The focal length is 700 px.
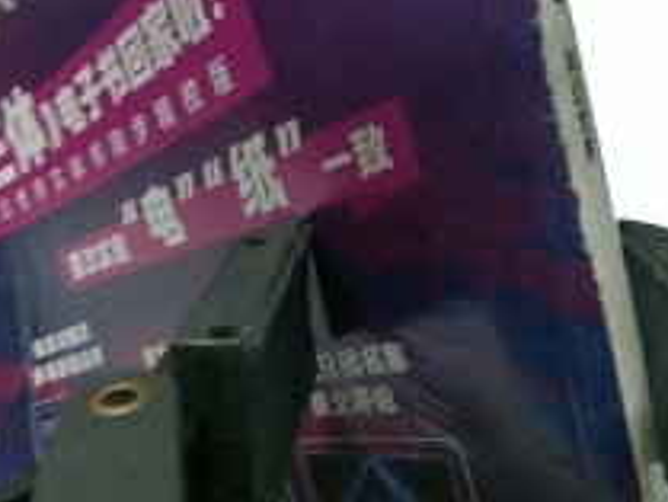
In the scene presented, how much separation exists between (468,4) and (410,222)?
0.105 feet

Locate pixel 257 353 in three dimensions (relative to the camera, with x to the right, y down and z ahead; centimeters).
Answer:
(-0.8, 1.1, 7.5)

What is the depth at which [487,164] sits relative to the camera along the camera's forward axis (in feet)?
0.299

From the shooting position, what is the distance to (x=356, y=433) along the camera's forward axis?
0.123 meters

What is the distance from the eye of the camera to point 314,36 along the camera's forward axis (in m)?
0.104

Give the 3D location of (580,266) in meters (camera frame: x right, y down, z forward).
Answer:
(0.032, 0.002, 0.087)

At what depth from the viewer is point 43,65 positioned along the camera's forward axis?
0.150 meters

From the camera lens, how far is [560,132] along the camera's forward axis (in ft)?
0.275

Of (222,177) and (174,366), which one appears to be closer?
(174,366)

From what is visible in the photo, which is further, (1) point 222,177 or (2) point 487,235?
(1) point 222,177

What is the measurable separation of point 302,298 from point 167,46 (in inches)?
2.36

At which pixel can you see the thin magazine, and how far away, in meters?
(257, 161), 0.119 meters

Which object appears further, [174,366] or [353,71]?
[353,71]

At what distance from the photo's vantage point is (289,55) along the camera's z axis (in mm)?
109

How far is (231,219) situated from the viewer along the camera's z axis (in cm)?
12.8

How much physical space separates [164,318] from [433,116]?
0.079 meters

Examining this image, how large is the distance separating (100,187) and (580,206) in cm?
10.3

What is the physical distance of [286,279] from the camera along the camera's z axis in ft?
0.284
